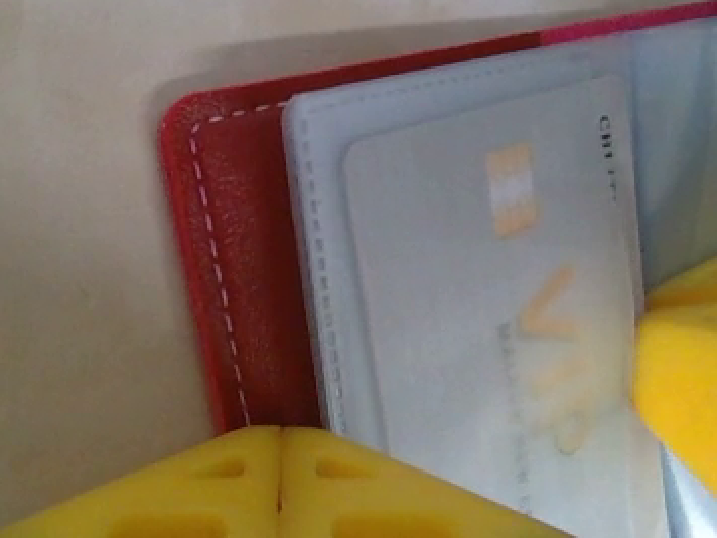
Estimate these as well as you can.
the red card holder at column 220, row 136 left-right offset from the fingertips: Left 0.7cm.
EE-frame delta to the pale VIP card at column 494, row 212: Right 2.7cm / up 2.4cm / forward 1.9cm.
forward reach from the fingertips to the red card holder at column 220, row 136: 1.4cm.
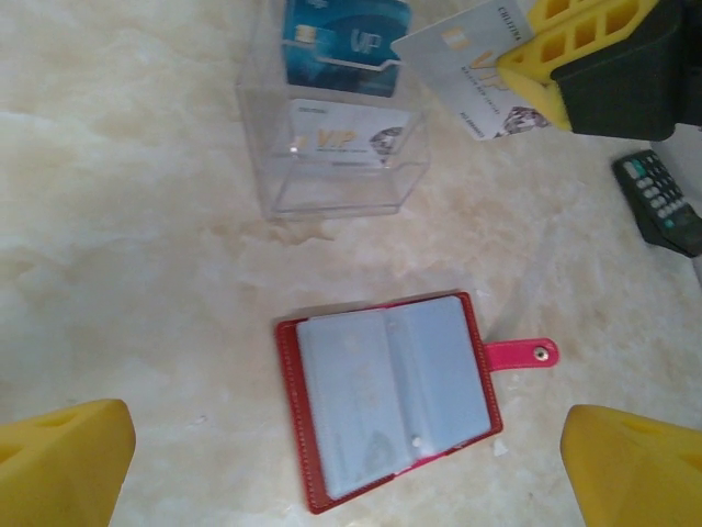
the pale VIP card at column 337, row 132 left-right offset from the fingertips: Left 0.6cm.
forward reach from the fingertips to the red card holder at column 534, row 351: 18.4cm.
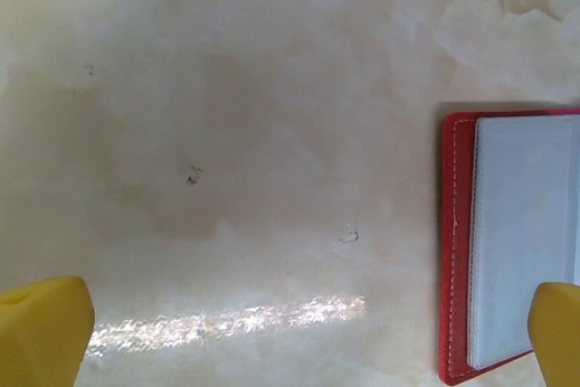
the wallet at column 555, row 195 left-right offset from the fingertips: Right 10.2cm.
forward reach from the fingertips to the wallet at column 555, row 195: 8.5cm.
